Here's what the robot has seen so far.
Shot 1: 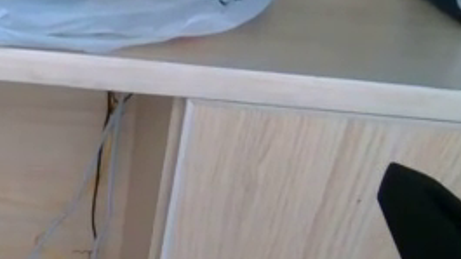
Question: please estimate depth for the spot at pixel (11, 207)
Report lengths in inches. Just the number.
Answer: 33.1

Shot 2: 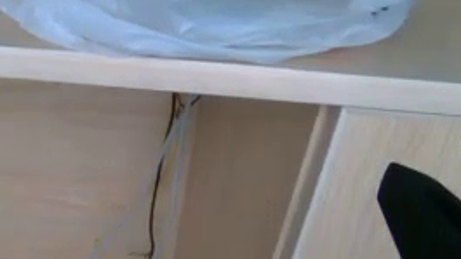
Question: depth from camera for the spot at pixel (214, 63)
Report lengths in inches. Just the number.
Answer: 12.0

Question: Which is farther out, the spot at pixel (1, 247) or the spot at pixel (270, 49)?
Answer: spot at pixel (1, 247)

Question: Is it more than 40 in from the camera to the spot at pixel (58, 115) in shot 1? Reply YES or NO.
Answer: NO.

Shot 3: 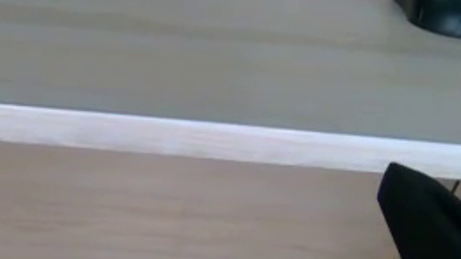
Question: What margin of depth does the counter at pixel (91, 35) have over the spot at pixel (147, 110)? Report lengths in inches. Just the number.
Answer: 2.5

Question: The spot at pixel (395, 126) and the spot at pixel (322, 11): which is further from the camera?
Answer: spot at pixel (322, 11)

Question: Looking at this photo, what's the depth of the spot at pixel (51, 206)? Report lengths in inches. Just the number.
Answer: 29.9

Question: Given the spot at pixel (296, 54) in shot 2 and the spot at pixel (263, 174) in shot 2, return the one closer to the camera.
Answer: spot at pixel (296, 54) in shot 2

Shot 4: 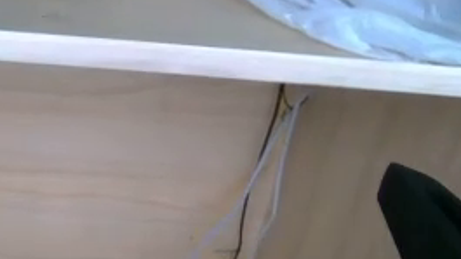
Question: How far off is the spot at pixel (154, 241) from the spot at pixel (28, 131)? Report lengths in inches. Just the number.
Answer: 11.2

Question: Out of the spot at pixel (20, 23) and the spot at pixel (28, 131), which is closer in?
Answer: spot at pixel (20, 23)

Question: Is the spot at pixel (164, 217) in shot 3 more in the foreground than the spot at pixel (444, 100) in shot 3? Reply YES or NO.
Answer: NO.

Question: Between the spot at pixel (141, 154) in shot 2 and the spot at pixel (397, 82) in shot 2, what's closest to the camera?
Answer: spot at pixel (397, 82) in shot 2

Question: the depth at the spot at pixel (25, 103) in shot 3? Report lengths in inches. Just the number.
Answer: 9.3

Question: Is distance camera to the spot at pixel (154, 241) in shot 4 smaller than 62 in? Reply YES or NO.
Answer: YES.

